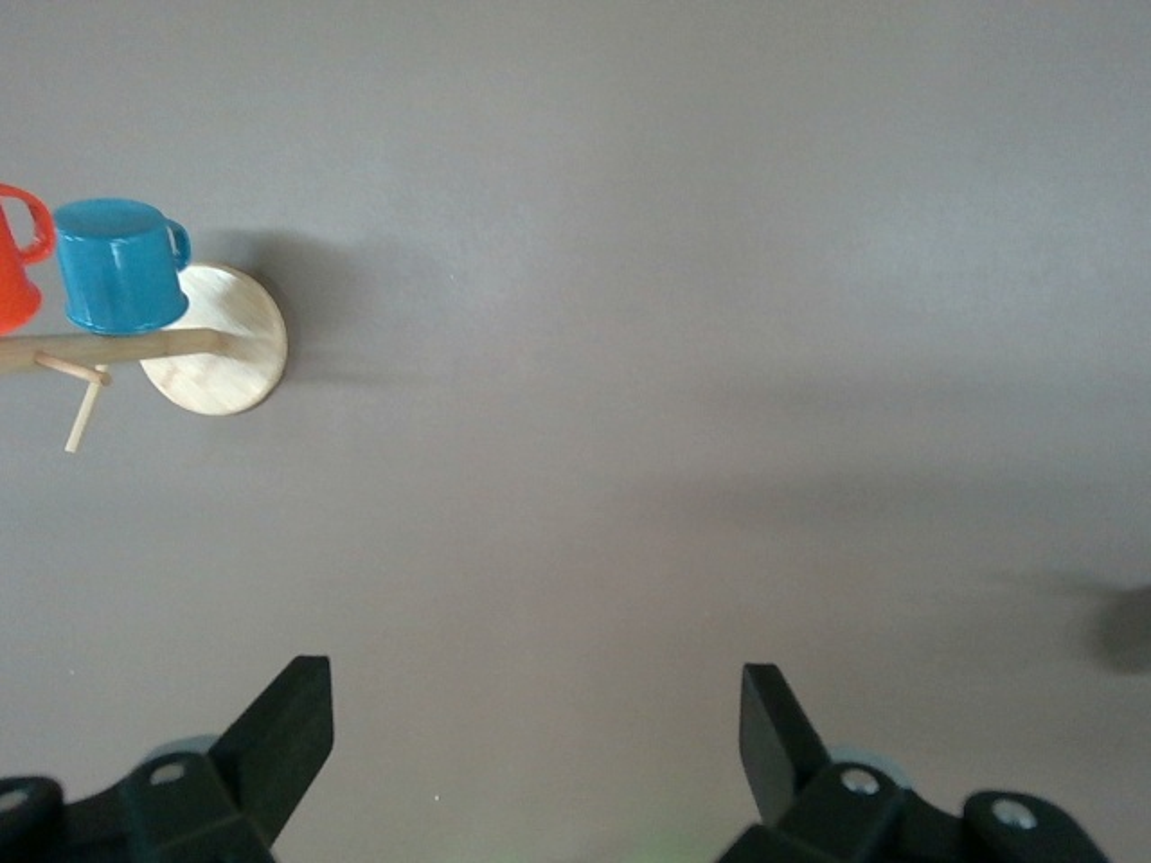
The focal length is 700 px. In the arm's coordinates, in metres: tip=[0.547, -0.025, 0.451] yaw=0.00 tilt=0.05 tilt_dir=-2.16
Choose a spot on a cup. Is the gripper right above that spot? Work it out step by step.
Cup: pixel (126, 252)
Spot straight below the gripper: (585, 441)
Error right in the image: about -0.285 m
Error up in the image: about 0.148 m
Image right, in the arm's axes = (cos(yaw), sin(yaw)) = (cos(0.00), sin(0.00)) = (1.000, 0.000)
Image up, in the arm's axes = (-sin(yaw), cos(yaw)) = (0.000, 1.000)
Move = error right * image right + error up * image up = -0.285 * (1.000, 0.000) + 0.148 * (0.000, 1.000) = (-0.285, 0.148) m
Goal = tip + move = (0.547, -0.025) + (-0.285, 0.148) = (0.262, 0.123) m
Length of the move = sqrt((-0.285)^2 + 0.148^2) = 0.321 m
Lined up (within 0.02 m)? 0.321 >= 0.02, so no
